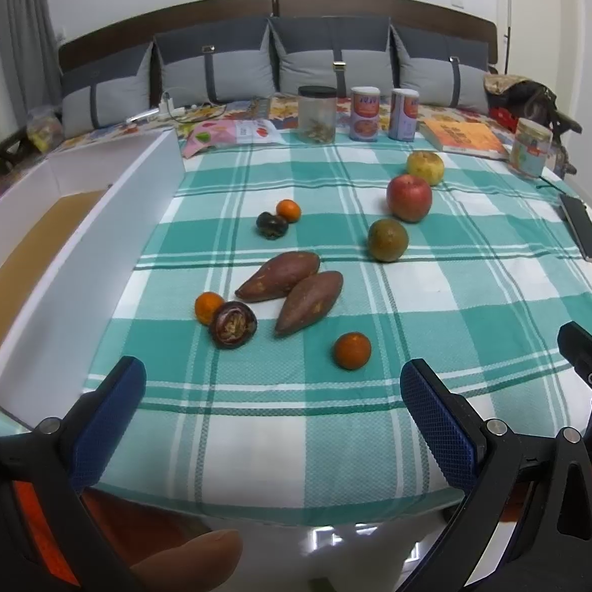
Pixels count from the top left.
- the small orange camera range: 0.240 m.
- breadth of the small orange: 0.033 m.
